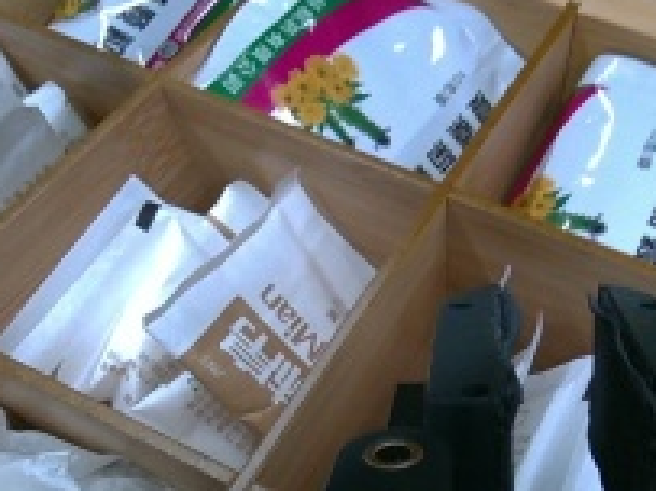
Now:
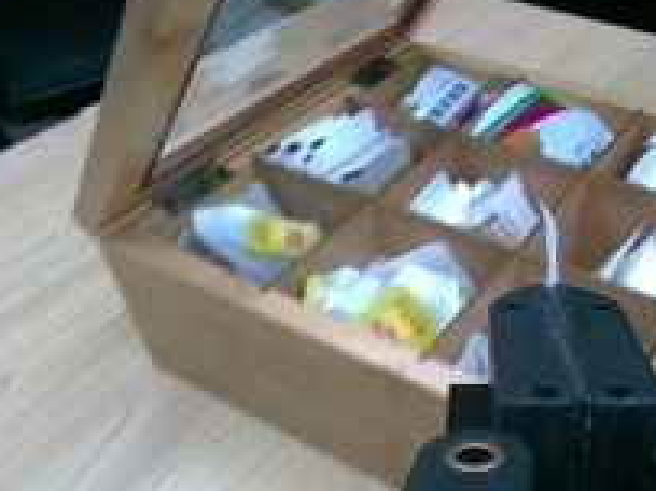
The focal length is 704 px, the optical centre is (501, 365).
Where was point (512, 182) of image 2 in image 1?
[289, 199]
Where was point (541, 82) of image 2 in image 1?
out of view
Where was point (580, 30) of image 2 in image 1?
out of view
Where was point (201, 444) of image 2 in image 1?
out of view
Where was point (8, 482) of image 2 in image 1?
out of view
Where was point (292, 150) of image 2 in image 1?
out of view
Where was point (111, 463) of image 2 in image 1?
out of view
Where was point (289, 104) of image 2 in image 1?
out of view
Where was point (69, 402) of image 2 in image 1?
out of view
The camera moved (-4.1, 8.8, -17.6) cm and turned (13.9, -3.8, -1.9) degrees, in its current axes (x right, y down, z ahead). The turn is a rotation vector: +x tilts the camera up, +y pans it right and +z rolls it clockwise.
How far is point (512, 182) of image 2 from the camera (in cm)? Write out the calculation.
Same point in image 1: (289, 199)
Lens distortion: small
Without the rotation = (289, 199) rotated by (-13.9, 3.8, 1.9) degrees = (347, 368)
Shift in y = 368 − 182 = 186 px
Pixels from centre = 368 − 365 = 3 px
Depth = (focal length × move down − pixels from centre × move ahead) ÷ shift = (704 × 8.8 − 3 × (-17.6)) ÷ 186 = (6195.2 − (-52.8)) ÷ 186 = 6248 ÷ 186 = 33.6 cm
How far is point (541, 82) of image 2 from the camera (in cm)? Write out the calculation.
Same point in image 1: out of view, so can't triangulate
Depth by eye ≈ 38.1 cm
